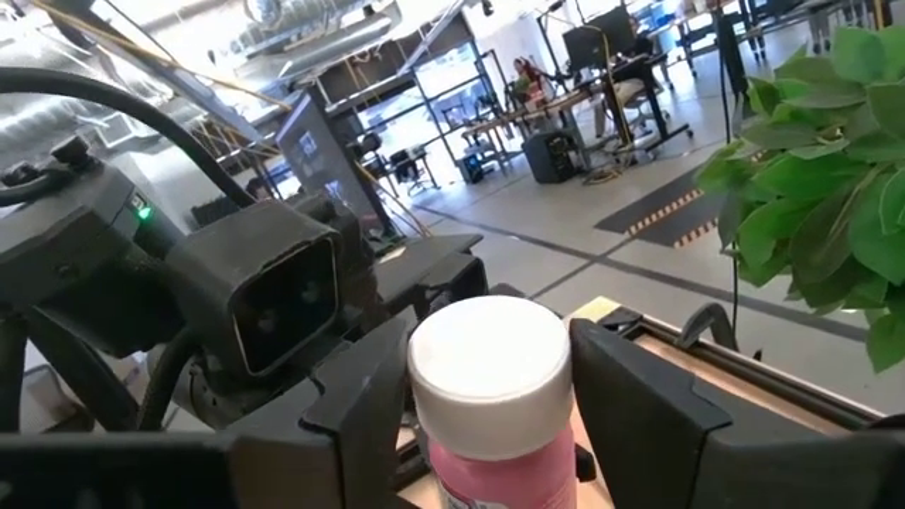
- width across the cap: 1.3 inches
